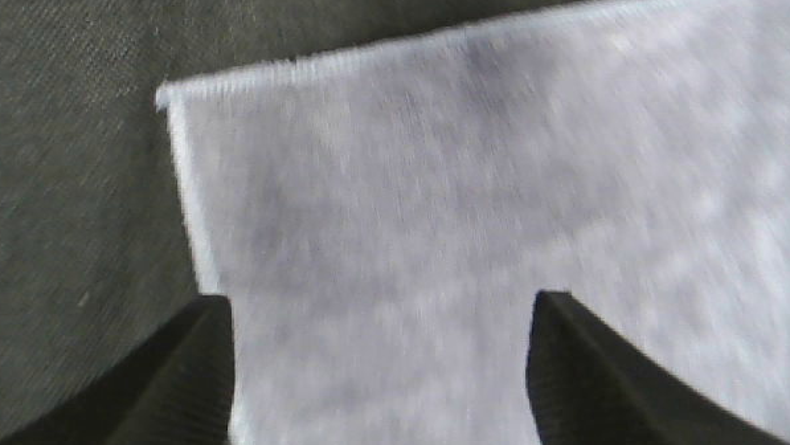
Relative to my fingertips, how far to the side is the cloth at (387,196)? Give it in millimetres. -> right: 3 millimeters
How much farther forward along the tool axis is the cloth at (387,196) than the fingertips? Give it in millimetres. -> around 85 millimeters
